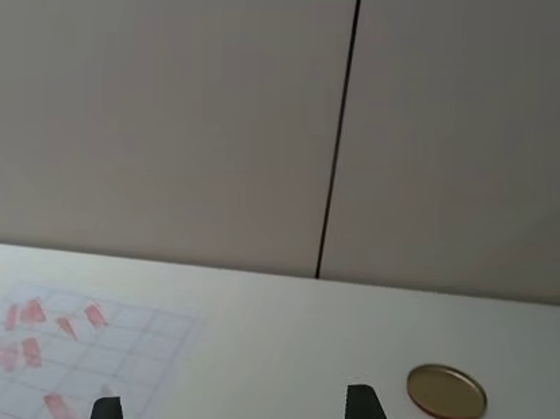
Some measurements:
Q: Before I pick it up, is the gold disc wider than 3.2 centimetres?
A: Yes
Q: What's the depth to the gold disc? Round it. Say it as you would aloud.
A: Forty-seven centimetres
